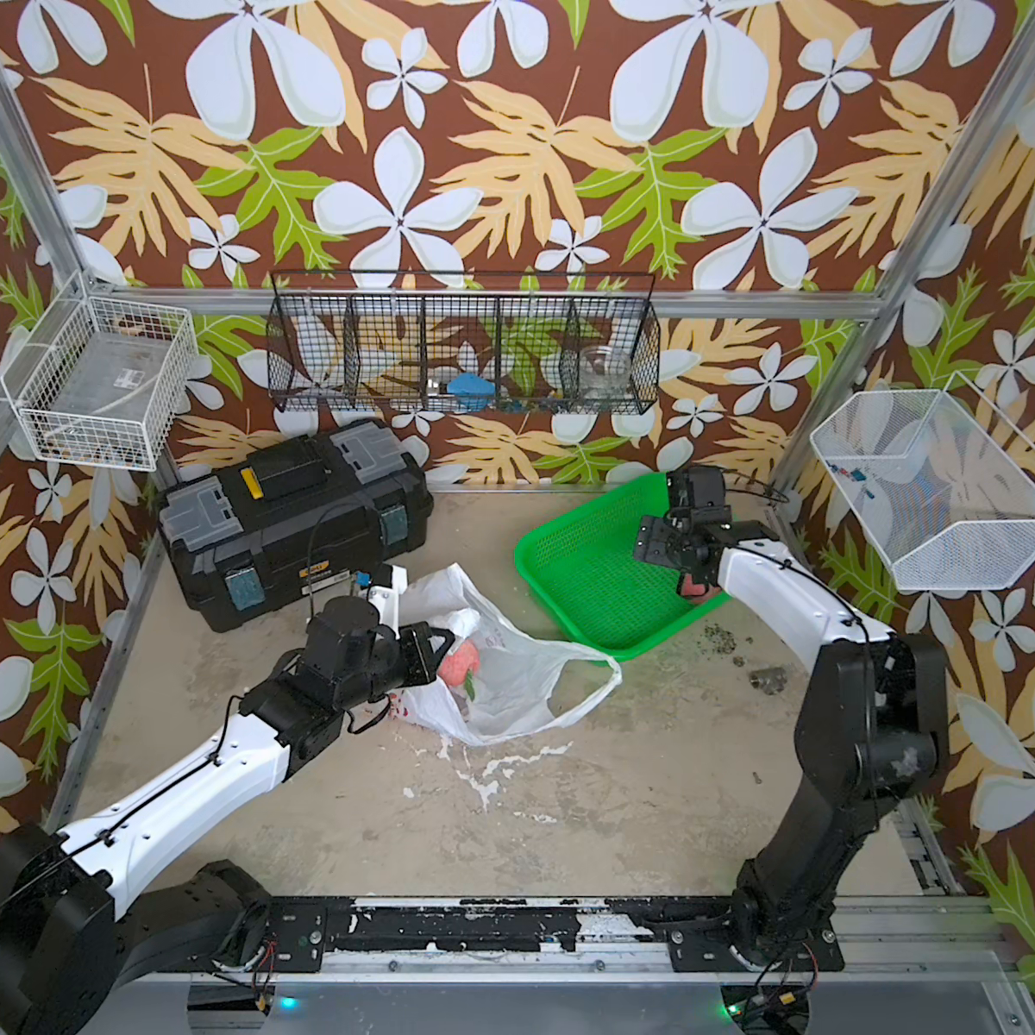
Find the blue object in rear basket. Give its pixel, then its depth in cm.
(472, 391), 96.1 cm
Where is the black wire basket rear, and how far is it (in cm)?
(394, 341), 99.5 cm
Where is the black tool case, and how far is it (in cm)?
(245, 542), 92.0 cm
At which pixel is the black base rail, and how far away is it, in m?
(691, 935), 0.755 m
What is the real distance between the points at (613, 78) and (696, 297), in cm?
33.6
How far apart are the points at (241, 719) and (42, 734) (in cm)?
49.0
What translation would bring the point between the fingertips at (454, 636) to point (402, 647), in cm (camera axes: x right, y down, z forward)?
-5.9, 0.0, -8.5
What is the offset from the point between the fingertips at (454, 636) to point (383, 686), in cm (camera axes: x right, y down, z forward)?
-7.8, 3.9, -10.9
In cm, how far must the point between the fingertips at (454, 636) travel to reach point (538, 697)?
17.2
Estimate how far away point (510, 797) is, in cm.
86.6
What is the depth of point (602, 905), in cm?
78.6
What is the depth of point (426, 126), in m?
0.780
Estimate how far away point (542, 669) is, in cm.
89.1
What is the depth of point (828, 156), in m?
0.812
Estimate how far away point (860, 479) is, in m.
0.903
